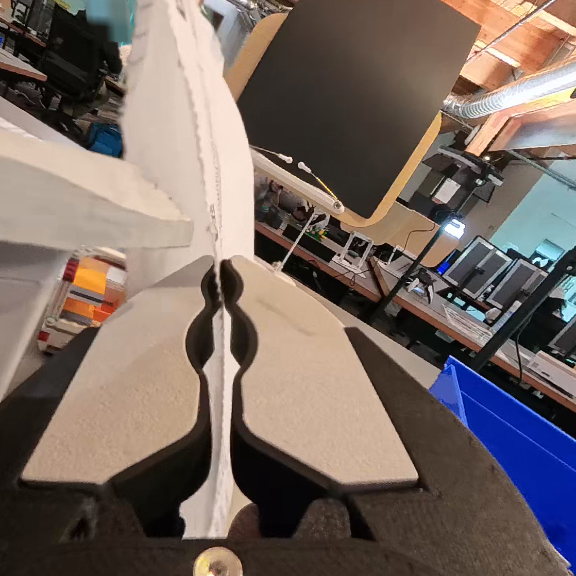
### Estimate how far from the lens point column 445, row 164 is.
1806 millimetres

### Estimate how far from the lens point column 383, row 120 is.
697 millimetres

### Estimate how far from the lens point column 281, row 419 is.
75 millimetres

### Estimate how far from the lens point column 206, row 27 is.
116 millimetres

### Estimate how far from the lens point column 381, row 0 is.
737 millimetres

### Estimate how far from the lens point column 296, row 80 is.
684 millimetres

